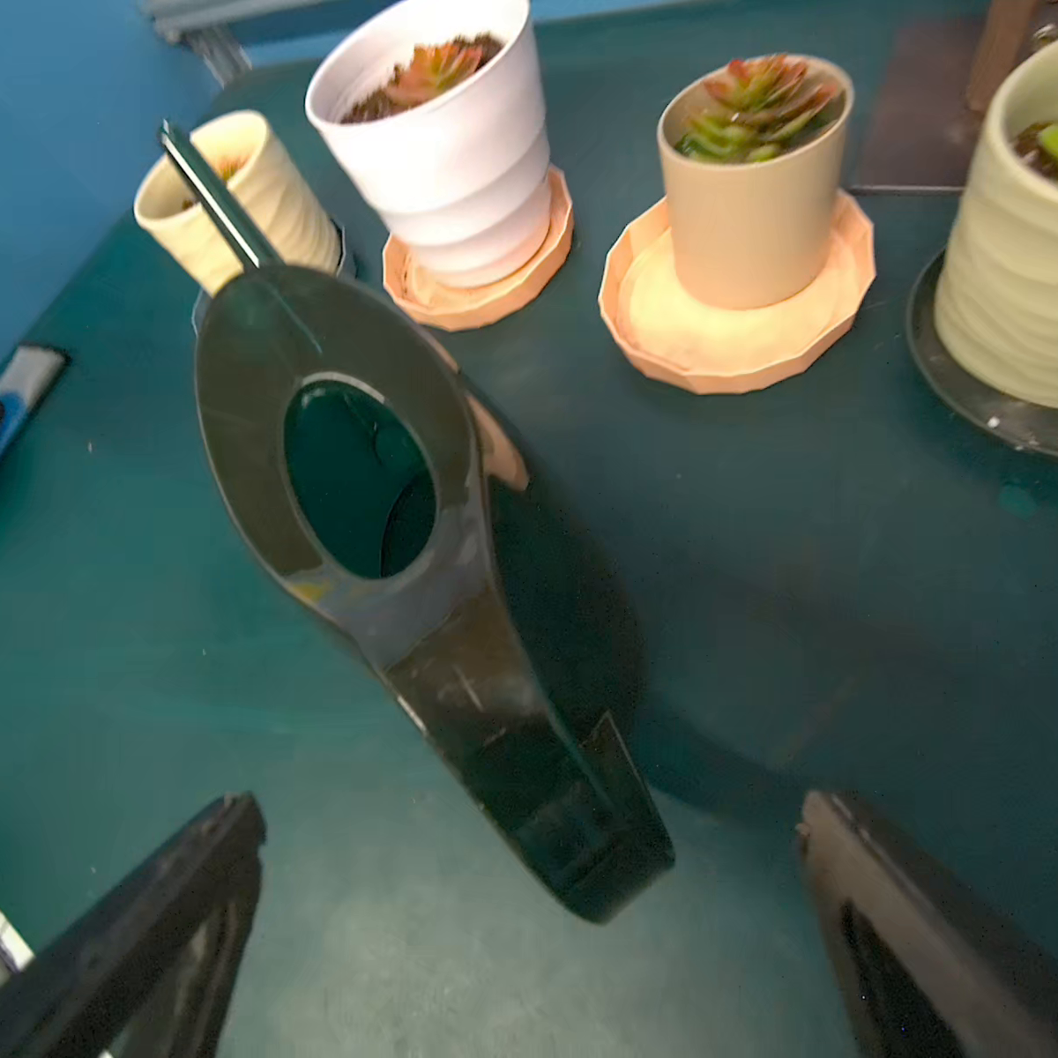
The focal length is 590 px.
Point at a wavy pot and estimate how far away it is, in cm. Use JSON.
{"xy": [446, 167], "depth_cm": 32.2}
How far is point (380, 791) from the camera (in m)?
0.278
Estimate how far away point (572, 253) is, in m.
0.415
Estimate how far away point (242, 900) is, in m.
0.090
